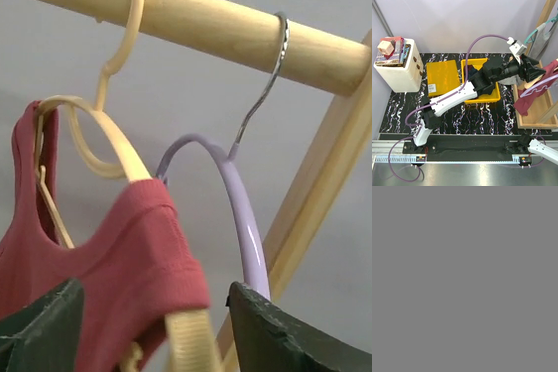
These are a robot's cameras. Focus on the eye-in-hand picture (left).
The forward offset of the wooden rail at <241, 31> from the gripper's fingertips along the gripper's axis is fourteen centimetres.
In this image, the wooden rail at <241, 31> sits on the gripper's right.
